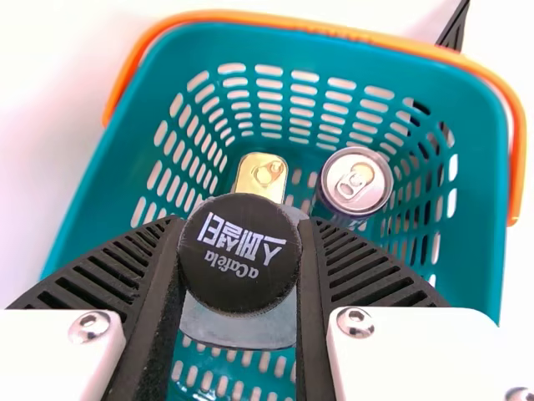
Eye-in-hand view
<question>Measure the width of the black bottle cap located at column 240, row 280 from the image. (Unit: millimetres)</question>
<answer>38 mm</answer>
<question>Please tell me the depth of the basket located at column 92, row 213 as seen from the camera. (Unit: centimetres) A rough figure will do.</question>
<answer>21 cm from the camera.</answer>
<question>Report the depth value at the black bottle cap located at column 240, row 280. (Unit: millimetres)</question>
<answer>It's 99 mm away.</answer>
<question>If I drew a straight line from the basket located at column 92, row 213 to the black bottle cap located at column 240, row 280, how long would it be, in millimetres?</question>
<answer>It comes to 155 mm.</answer>
